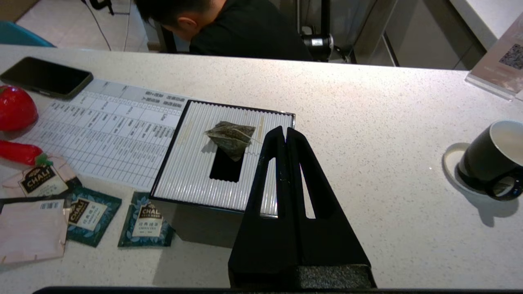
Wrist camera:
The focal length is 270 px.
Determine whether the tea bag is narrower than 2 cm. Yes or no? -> No
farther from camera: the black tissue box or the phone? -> phone
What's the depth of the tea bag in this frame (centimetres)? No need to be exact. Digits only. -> 29
